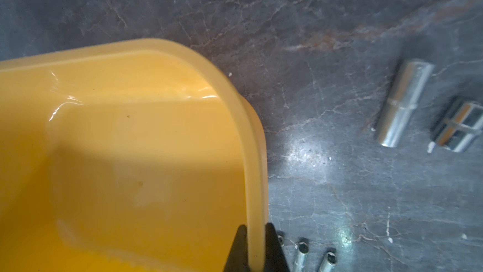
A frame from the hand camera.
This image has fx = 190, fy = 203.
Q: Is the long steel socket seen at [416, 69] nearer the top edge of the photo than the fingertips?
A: Yes.
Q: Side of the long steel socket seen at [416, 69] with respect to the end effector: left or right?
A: right
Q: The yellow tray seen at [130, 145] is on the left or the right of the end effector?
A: That's left.
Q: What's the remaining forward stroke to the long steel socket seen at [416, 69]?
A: About 3.7 cm.
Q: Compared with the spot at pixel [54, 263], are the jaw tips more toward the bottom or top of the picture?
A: The jaw tips are nearer the top of the picture than the spot at pixel [54, 263].
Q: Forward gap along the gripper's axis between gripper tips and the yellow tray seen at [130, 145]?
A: Around 7.5 cm to go.
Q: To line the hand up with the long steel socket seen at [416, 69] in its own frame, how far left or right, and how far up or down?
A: It's 8.3 cm right and 7.0 cm up in the gripper's frame.
